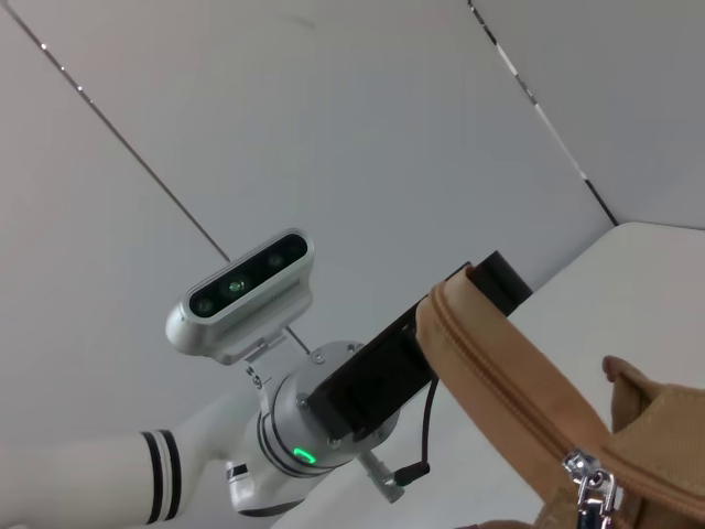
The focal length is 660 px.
**Question:** What's the length of the vector from pixel (367, 208) to pixel (454, 182)? Report lengths in mm.
**Answer:** 115 millimetres

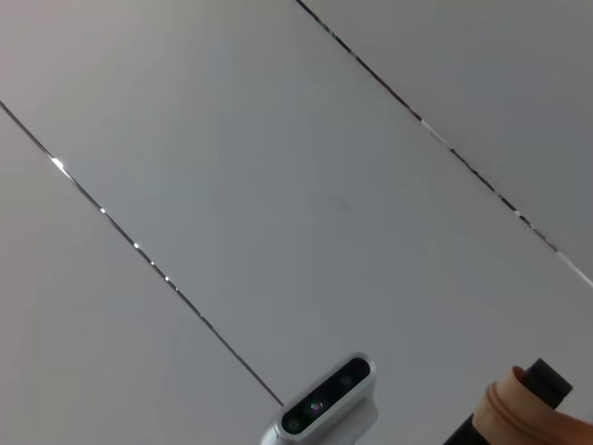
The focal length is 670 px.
**Question:** What's the length of the vector from pixel (34, 167) to pixel (294, 302)? Report lengths in mm.
**Answer:** 405 millimetres

